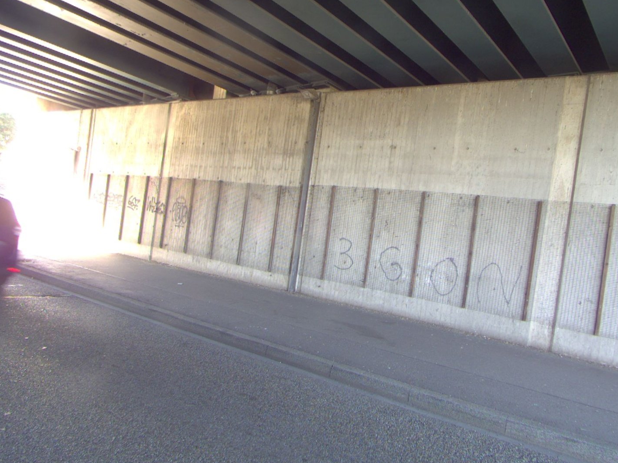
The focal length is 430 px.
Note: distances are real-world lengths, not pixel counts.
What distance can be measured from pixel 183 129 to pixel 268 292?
5828mm

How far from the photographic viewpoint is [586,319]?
6.44 metres

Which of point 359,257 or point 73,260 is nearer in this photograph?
point 359,257

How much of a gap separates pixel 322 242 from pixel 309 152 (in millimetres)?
2026

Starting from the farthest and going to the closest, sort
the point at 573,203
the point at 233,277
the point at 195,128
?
the point at 195,128, the point at 233,277, the point at 573,203

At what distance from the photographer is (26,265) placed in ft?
24.4

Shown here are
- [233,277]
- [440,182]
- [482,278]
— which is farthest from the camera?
[233,277]

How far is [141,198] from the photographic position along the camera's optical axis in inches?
544

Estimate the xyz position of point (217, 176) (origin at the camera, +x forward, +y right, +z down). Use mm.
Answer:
(11819, -2395, -1395)

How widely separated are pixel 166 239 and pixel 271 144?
4.45 metres

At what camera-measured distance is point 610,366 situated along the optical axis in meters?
6.14

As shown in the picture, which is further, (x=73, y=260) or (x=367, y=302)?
(x=73, y=260)

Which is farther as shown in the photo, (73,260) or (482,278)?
(73,260)

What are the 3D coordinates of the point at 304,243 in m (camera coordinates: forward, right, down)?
(9.95, -0.10, 0.27)

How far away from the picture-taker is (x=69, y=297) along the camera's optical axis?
7968mm

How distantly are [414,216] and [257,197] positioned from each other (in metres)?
4.25

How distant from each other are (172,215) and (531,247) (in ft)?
31.6

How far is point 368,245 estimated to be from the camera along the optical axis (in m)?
8.93

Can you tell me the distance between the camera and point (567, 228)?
6769mm

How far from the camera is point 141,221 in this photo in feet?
44.7

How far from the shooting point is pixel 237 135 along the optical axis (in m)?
11.5

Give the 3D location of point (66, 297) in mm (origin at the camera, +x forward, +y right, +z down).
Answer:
(7939, -4220, 1118)

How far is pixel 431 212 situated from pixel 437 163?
929mm
